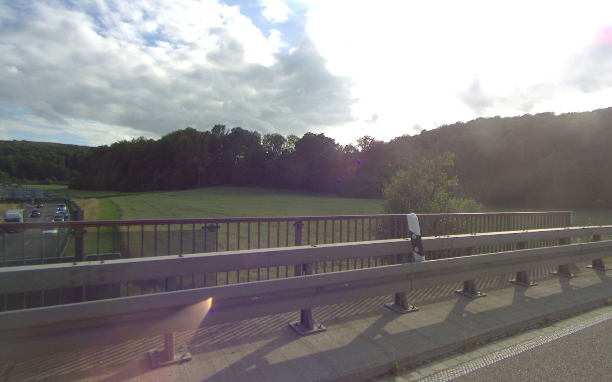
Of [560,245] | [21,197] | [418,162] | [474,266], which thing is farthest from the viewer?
[21,197]

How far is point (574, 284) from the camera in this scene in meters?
5.06

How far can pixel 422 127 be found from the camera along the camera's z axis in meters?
15.8

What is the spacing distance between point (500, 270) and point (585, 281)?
1.18 m

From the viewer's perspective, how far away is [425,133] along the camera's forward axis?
15897mm

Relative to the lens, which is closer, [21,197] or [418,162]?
[418,162]

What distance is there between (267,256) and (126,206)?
5729 cm

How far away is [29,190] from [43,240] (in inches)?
1952

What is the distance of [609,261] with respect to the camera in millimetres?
6513

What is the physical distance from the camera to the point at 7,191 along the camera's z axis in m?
41.0

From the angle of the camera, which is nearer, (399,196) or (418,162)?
(399,196)

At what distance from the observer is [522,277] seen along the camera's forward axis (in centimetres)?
532

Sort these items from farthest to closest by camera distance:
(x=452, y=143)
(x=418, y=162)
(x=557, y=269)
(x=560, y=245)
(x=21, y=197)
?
(x=21, y=197) → (x=418, y=162) → (x=452, y=143) → (x=557, y=269) → (x=560, y=245)

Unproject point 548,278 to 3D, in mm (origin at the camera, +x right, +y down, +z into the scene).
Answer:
(3890, 1345, 5355)

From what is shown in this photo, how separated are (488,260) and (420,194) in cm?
1113

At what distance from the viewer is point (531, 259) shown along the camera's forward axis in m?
5.10

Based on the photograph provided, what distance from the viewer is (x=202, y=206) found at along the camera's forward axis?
248 ft

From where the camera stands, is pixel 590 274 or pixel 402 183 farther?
pixel 402 183

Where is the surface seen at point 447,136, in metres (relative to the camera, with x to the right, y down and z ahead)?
(6.58, -2.45, 15.85)

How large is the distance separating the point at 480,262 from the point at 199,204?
262ft

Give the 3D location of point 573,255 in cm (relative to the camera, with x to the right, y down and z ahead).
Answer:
(511, 119, 638)

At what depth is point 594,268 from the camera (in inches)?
239

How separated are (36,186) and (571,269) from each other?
5229 centimetres
